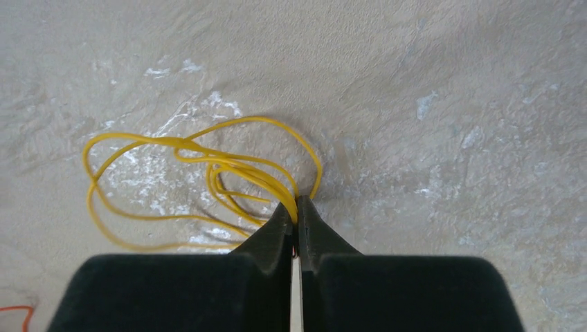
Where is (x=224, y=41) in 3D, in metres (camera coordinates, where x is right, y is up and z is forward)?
(-0.034, 0.059, 0.136)

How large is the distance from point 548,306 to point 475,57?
5.65 inches

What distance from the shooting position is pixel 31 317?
0.206m

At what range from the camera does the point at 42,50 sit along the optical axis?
0.474 ft

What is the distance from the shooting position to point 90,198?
17.0 centimetres

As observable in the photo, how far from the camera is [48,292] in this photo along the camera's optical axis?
197 millimetres

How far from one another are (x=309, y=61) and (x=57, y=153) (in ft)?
0.475

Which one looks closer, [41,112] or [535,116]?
[535,116]

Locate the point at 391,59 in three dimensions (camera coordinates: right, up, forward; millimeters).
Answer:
(41, 49, 132)

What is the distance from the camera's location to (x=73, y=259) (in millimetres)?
186

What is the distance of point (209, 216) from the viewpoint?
0.166 m

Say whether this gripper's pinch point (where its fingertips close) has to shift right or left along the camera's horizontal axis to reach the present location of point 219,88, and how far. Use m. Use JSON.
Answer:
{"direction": "left", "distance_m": 0.036}

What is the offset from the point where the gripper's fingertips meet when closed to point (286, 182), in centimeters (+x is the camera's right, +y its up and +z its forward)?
(-0.5, 0.9, 0.5)

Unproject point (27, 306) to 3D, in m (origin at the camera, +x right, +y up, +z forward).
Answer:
(-0.185, -0.092, 0.203)

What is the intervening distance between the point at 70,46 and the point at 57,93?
0.026 metres

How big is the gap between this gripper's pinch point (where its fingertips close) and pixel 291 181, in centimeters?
1.1

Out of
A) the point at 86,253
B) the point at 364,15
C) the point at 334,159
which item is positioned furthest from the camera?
the point at 86,253

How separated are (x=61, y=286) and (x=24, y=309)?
40 millimetres

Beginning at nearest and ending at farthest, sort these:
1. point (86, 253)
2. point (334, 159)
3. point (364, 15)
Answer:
point (364, 15)
point (334, 159)
point (86, 253)

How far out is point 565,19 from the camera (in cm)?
12.1

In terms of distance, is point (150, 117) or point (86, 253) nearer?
point (150, 117)

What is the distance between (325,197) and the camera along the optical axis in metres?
0.156

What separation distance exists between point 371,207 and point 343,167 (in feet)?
0.087

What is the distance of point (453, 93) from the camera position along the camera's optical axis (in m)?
0.134

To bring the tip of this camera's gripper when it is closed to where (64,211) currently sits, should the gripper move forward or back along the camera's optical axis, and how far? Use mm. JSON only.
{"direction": "forward", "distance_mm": 25}

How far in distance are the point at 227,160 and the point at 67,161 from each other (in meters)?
0.092

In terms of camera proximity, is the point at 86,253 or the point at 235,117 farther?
the point at 86,253
